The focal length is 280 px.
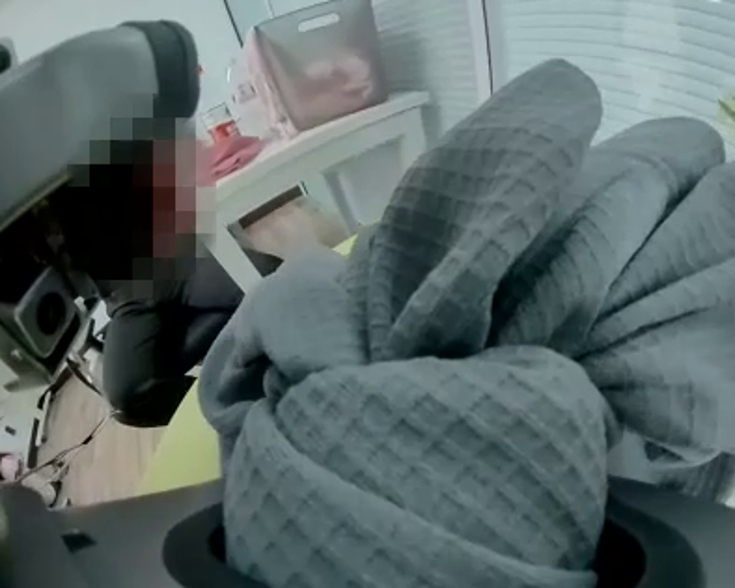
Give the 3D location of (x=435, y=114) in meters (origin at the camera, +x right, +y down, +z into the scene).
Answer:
(0.153, -0.451, 0.638)

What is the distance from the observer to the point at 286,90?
557 millimetres

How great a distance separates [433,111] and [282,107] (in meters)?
0.352

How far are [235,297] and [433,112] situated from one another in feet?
2.263

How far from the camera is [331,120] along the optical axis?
0.603 metres

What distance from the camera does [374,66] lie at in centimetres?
56.1

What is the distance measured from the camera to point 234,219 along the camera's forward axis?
53.3cm

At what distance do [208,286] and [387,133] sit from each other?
604 millimetres

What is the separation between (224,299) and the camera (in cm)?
75.0

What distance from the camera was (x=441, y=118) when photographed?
63.1cm

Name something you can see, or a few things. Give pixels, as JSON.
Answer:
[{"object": "grey waffle cloth", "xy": [568, 316]}]

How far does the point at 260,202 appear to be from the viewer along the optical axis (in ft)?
1.786

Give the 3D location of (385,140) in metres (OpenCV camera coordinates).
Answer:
(0.031, -0.355, 0.623)

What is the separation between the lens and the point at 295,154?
529 mm
